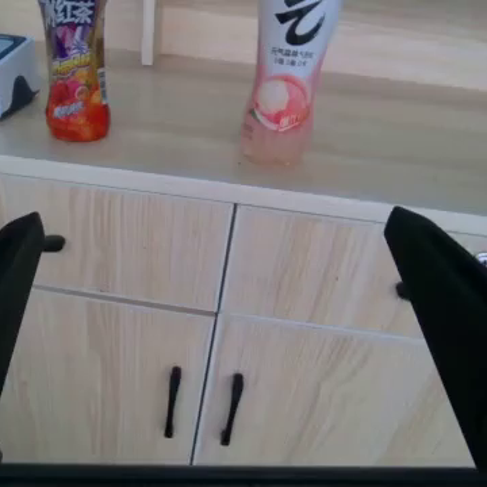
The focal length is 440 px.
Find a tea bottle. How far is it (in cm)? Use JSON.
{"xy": [75, 71], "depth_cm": 39.7}
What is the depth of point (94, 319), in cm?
46.9
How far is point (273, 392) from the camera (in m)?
0.514
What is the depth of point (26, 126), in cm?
45.7
